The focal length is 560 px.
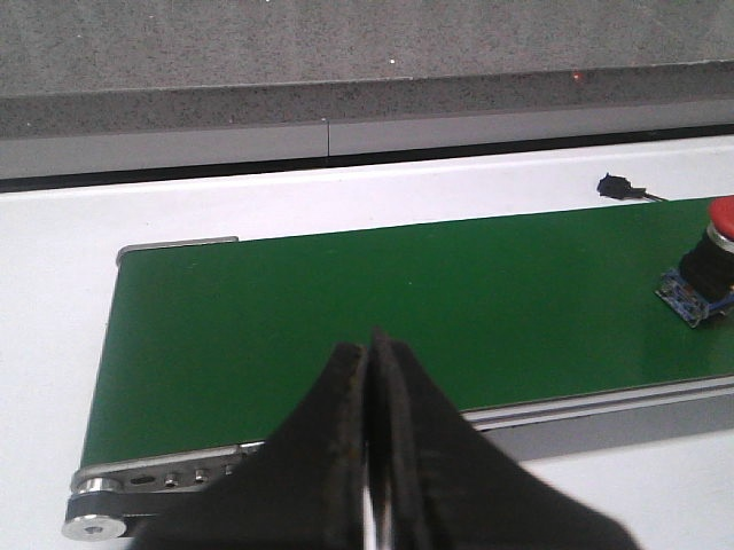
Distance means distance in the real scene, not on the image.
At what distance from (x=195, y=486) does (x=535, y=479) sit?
256 millimetres

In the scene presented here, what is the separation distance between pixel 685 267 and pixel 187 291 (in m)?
0.307

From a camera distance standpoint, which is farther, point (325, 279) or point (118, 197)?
point (118, 197)

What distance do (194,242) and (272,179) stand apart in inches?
7.01

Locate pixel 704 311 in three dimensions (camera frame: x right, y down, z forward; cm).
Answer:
(19.9, 3.6, 33.4)

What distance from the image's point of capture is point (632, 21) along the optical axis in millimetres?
609

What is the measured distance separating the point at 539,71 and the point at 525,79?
14mm

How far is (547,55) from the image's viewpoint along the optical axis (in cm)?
54.3

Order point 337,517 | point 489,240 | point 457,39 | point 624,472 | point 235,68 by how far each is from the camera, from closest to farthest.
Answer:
point 337,517 < point 624,472 < point 489,240 < point 235,68 < point 457,39

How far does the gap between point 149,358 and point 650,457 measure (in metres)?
0.308

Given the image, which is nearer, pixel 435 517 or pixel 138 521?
pixel 435 517

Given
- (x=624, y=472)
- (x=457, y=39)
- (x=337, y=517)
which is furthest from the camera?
(x=457, y=39)

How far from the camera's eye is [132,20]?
1.852 ft

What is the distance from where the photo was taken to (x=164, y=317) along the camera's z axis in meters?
0.338

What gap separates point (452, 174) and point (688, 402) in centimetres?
29.1

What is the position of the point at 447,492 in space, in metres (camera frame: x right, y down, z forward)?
(0.009, 0.028, 0.064)

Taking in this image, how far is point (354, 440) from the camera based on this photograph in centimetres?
7.9

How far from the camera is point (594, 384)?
1.024 feet

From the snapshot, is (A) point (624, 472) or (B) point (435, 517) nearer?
(B) point (435, 517)

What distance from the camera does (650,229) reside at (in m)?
0.405

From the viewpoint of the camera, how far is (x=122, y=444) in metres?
0.282

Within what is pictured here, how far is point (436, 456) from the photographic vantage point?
7.3 cm

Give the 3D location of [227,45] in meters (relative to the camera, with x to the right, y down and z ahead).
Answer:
(-0.132, -0.193, 0.534)
